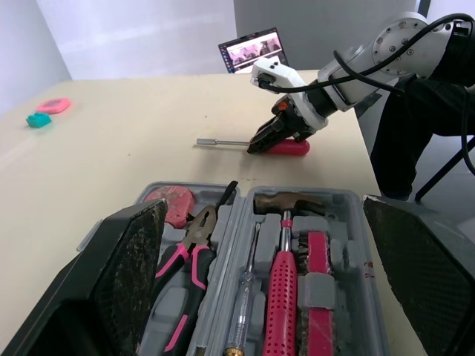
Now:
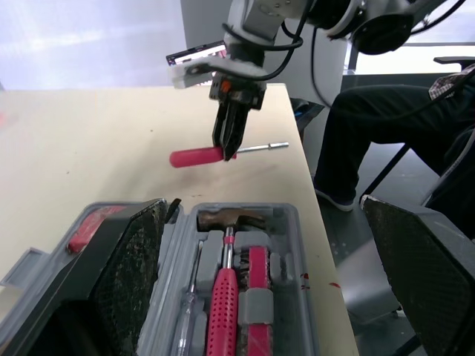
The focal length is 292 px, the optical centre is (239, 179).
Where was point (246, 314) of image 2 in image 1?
[306, 298]
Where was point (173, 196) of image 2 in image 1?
[230, 179]
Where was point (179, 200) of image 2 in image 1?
[236, 183]
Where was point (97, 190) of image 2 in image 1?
[156, 171]
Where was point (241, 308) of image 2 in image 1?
[301, 292]
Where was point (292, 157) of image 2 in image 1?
[351, 145]
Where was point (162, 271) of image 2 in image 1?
[221, 250]
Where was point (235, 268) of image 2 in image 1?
[293, 251]
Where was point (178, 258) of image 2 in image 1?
[236, 238]
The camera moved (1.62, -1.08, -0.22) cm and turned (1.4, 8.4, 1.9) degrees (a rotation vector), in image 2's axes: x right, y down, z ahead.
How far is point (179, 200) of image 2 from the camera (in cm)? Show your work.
Same point in image 1: (236, 183)
Lens distortion: small
Without the rotation = (236, 183) rotated by (-1.4, -8.4, -1.9) degrees = (193, 191)
Disparity in x = 193 - 179 = 14 px
Pixels from centre = 193 - 239 = -46 px
Depth = (focal length * move right - pixels from centre * move ahead) / disparity = (292 * 1.62 - (-46) * (-0.22)) / 14 = (473.04 - 10.12) / 14 = 462.92 / 14 = 33.1 cm
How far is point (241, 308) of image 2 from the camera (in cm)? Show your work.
Same point in image 1: (301, 292)
Lens distortion: small
Without the rotation = (301, 292) rotated by (-1.4, -8.4, -1.9) degrees = (261, 296)
Disparity in x = 261 - 241 = 20 px
Pixels from centre = 261 - 239 = 22 px
Depth = (focal length * move right - pixels from centre * move ahead) / disparity = (292 * 1.62 - 22 * (-0.22)) / 20 = (473.04 - (-4.84)) / 20 = 477.88 / 20 = 23.9 cm
